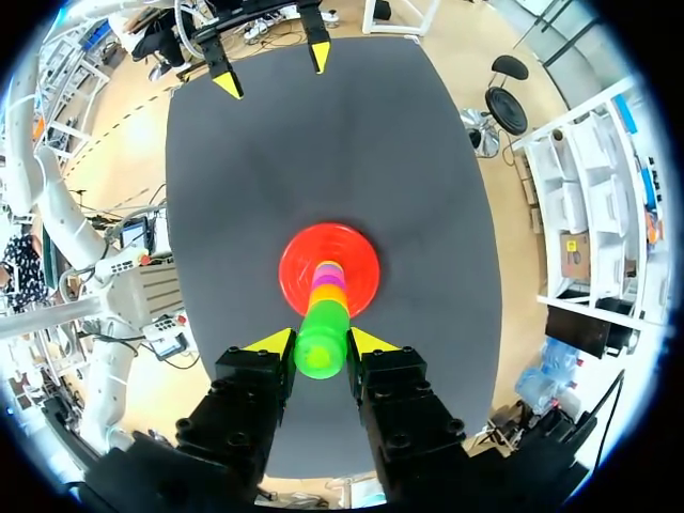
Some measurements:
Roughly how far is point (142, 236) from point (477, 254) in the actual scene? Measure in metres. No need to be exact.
1.17 metres.
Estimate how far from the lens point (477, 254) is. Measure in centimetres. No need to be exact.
39 centimetres.
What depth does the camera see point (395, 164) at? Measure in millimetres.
389 millimetres.
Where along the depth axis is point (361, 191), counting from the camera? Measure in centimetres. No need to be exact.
39 centimetres.
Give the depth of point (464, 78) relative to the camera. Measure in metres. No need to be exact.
1.12 metres.
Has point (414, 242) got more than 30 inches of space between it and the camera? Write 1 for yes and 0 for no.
0
